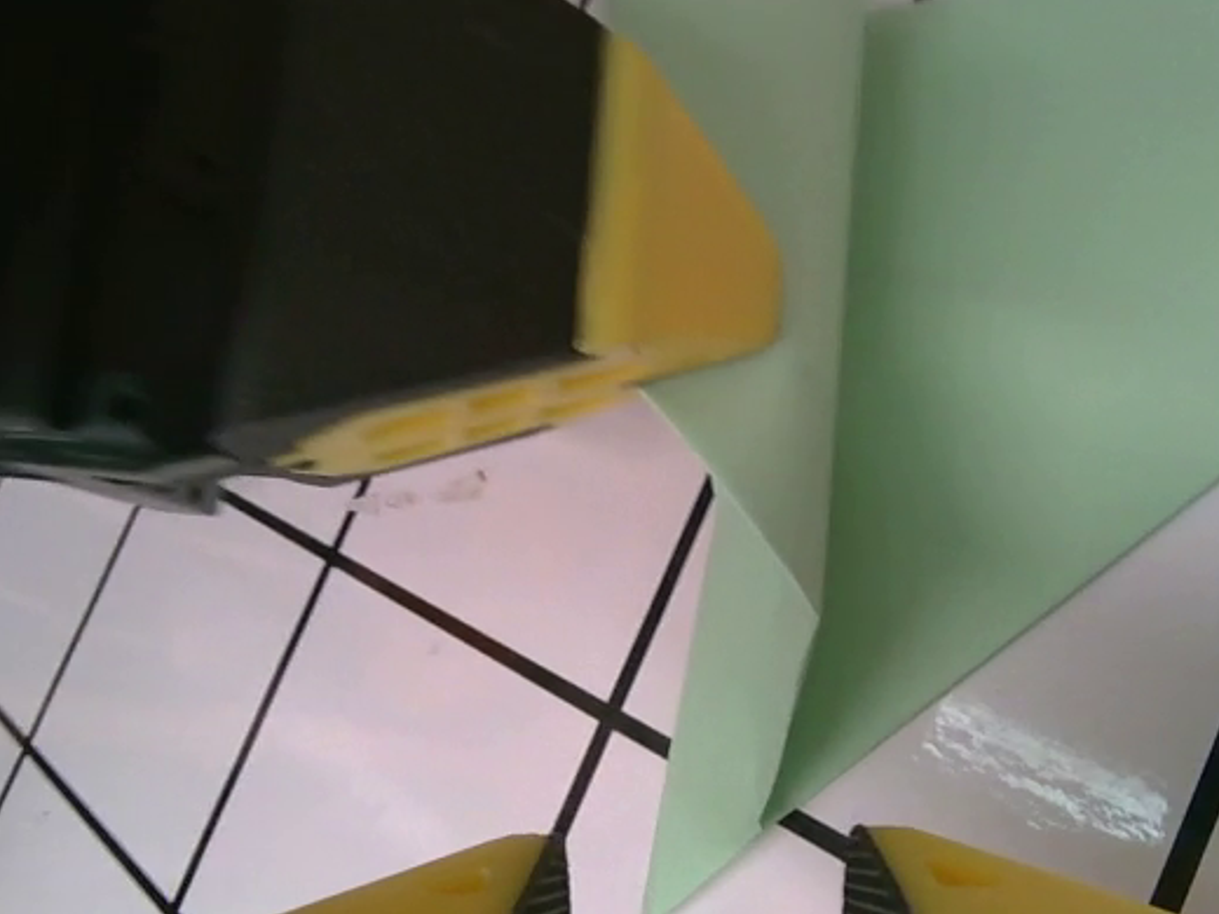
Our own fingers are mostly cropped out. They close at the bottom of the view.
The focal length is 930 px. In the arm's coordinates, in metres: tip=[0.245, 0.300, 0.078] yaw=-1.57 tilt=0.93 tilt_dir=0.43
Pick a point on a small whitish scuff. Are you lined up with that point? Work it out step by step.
Small whitish scuff: at (1077, 793)
Going straight down, the gripper lands at: (916, 879)
Error right in the image ~ 0.026 m
Error up in the image ~ 0.012 m
Image right, in the arm's axes = (cos(yaw), sin(yaw)) = (cos(-1.57), sin(-1.57)) = (0.001, -1.000)
Image up, in the arm's axes = (-sin(yaw), cos(yaw)) = (1.000, 0.001)
Move = error right * image right + error up * image up = 0.026 * (0.001, -1.000) + 0.012 * (1.000, 0.001) = (0.012, -0.026) m
Target = tip + move = (0.245, 0.300) + (0.012, -0.026) = (0.257, 0.274) m
Length of the move = sqrt(0.012**2 + (-0.026)**2) = 0.029 m
Lined up (within 0.02 m)? 0.029 >= 0.02, so no
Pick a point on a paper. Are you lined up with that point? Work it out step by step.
Paper: at (1067, 265)
Going straight down, the gripper lands at: (916, 879)
Error right in the image ~ 0.038 m
Error up in the image ~ 0.101 m
Image right, in the arm's axes = (cos(yaw), sin(yaw)) = (cos(-1.57), sin(-1.57)) = (0.001, -1.000)
Image up, in the arm's axes = (-sin(yaw), cos(yaw)) = (1.000, 0.001)
Move = error right * image right + error up * image up = 0.038 * (0.001, -1.000) + 0.101 * (1.000, 0.001) = (0.101, -0.038) m
Target = tip + move = (0.245, 0.300) + (0.101, -0.038) = (0.346, 0.262) m
Length of the move = sqrt(0.101**2 + (-0.038)**2) = 0.108 m
Lined up (within 0.02 m)? 0.108 >= 0.02, so no
